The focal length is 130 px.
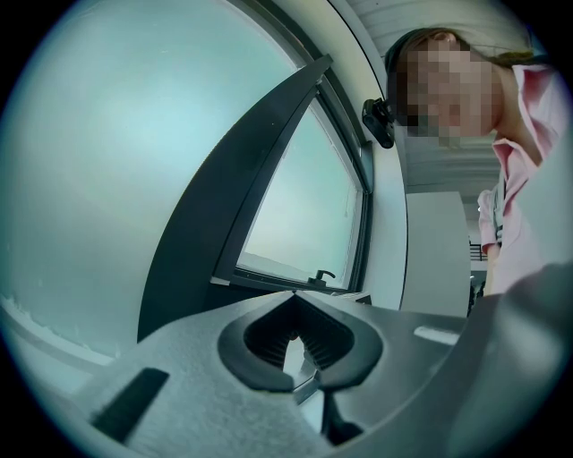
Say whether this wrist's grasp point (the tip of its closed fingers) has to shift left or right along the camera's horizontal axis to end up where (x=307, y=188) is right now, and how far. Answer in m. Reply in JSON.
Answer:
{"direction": "right", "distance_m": 0.059}

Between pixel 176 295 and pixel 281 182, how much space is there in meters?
0.375

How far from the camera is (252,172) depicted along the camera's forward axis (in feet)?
0.673

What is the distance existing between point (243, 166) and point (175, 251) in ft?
0.490

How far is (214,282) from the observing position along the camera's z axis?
0.610ft

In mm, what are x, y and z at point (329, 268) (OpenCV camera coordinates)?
(195, 217, 648)

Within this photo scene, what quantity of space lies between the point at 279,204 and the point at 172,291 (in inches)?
13.22

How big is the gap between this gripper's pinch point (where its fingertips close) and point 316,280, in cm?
42.2

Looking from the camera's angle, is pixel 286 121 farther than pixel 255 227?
No

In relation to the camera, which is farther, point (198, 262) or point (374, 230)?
point (374, 230)

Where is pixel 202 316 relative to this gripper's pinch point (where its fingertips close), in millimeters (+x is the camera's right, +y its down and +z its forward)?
(-59, 0, -47)

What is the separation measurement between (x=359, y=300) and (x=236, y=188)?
0.817 feet

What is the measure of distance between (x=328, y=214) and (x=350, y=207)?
34.2 centimetres

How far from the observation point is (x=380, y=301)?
66.8 cm

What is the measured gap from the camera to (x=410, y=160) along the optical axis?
1349mm

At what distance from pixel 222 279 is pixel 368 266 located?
0.897m

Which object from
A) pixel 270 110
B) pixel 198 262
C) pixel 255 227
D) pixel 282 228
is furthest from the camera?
pixel 282 228

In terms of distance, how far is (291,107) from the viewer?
269 millimetres

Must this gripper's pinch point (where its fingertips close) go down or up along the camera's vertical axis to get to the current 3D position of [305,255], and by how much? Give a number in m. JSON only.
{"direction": "down", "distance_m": 0.059}

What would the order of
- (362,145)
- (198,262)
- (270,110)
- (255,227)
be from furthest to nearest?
1. (362,145)
2. (255,227)
3. (270,110)
4. (198,262)

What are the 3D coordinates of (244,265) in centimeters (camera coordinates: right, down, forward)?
(-11.1, 9.8, 31.7)

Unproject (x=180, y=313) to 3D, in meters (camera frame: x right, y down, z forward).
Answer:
(-0.139, 0.112, 0.126)

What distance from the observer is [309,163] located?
518 mm

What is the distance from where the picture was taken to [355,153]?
69.3 cm

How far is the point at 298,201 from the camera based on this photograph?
47.0 centimetres

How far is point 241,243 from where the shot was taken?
0.223m

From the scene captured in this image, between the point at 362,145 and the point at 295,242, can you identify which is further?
the point at 362,145
